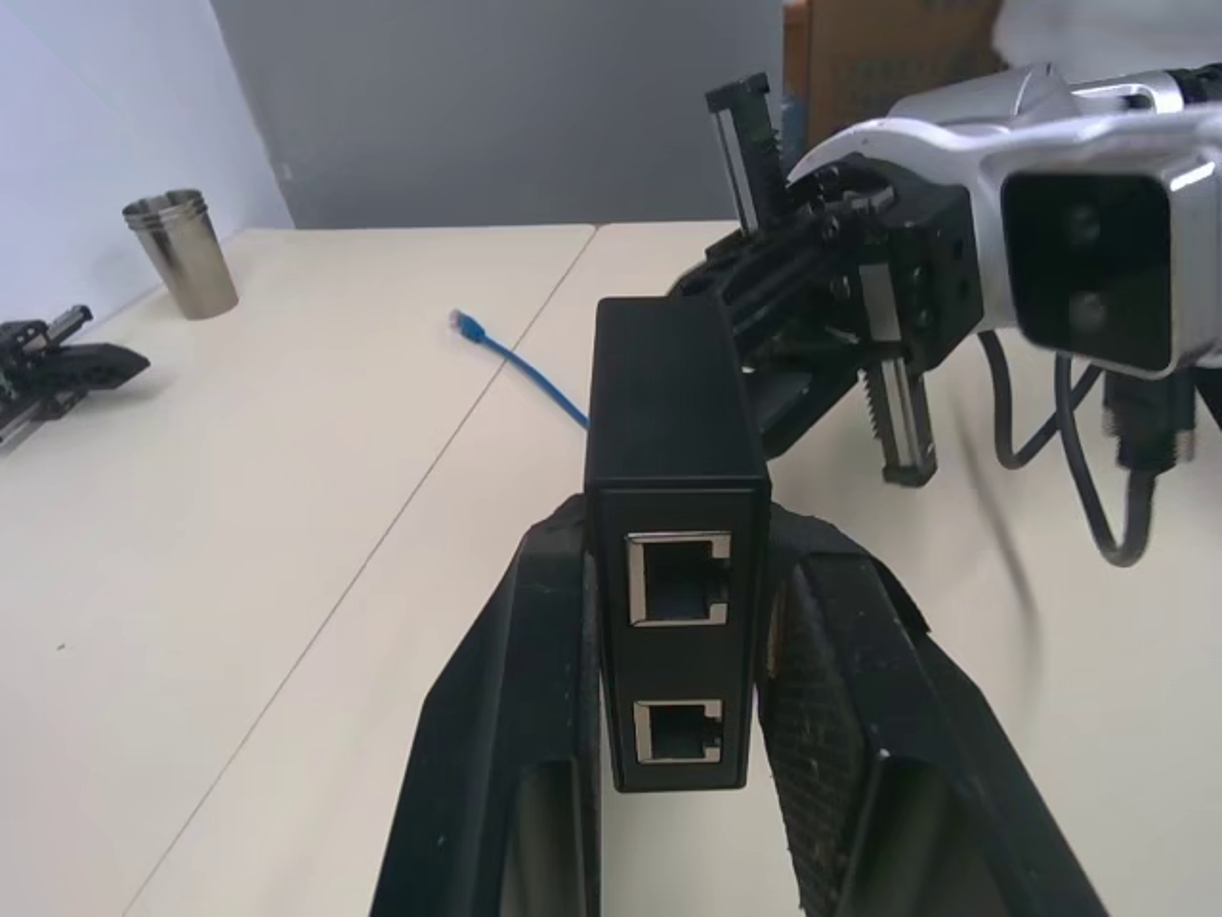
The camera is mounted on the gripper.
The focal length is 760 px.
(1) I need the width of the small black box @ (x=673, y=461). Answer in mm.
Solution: 20 mm.
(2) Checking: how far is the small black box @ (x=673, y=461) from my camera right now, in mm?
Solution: 84 mm.
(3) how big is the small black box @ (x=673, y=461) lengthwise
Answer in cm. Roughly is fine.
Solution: 7 cm.
